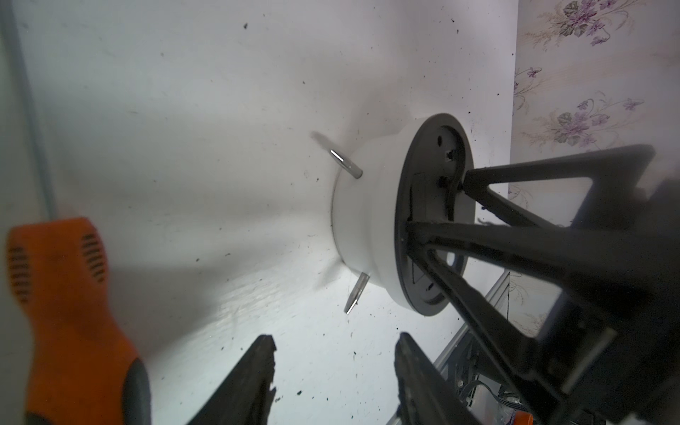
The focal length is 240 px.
the point at (x=458, y=181) / the point at (x=520, y=341) distance (centimetres) = 10
the point at (x=63, y=390) depth (from camera) (centimetres) = 6
the point at (x=122, y=228) distance from viewpoint (centimetres) = 8
closer: the point at (x=520, y=341) or the point at (x=458, y=181) = point at (x=520, y=341)
the point at (x=141, y=319) camera range (centimetres) = 9
the point at (x=347, y=360) → the point at (x=63, y=390) length (centimetres) = 15
sensor-to-point at (x=347, y=360) distance (centimetres) = 18
